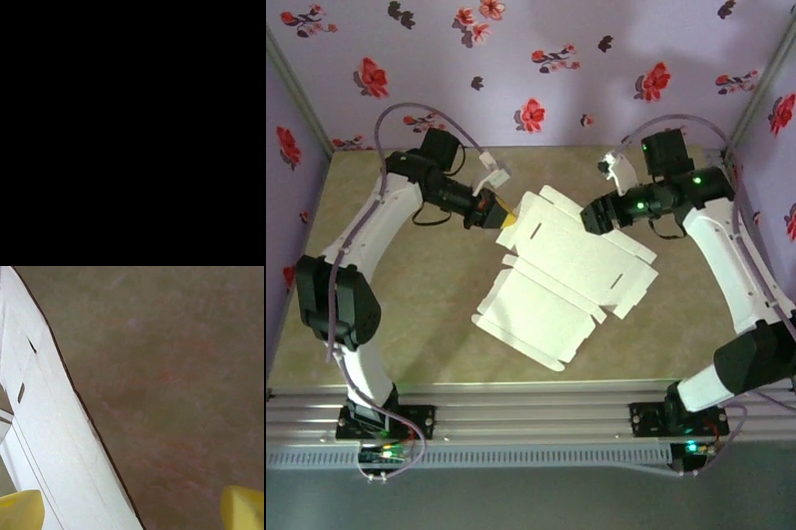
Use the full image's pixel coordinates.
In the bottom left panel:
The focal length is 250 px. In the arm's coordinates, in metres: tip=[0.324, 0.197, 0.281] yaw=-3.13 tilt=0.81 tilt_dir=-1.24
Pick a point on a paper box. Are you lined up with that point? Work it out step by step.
Paper box: pixel (68, 459)
Spot straight below the gripper: (196, 486)
Error right in the picture ~ -0.046 m
Error up in the picture ~ 0.020 m
Picture right, in the arm's axes = (cos(yaw), sin(yaw)) = (cos(-3.13), sin(-3.13)) = (-1.000, -0.012)
Picture up, in the arm's axes = (-sin(yaw), cos(yaw)) = (0.012, -1.000)
Move = error right * picture right + error up * picture up = -0.046 * (-1.000, -0.012) + 0.020 * (0.012, -1.000) = (0.046, -0.019) m
New position = tip + move = (0.324, 0.197) + (0.046, -0.019) = (0.370, 0.178) m
Distance to move = sqrt(0.046**2 + (-0.019)**2) = 0.050 m
Lined up (within 0.02 m)? 0.050 >= 0.02, so no
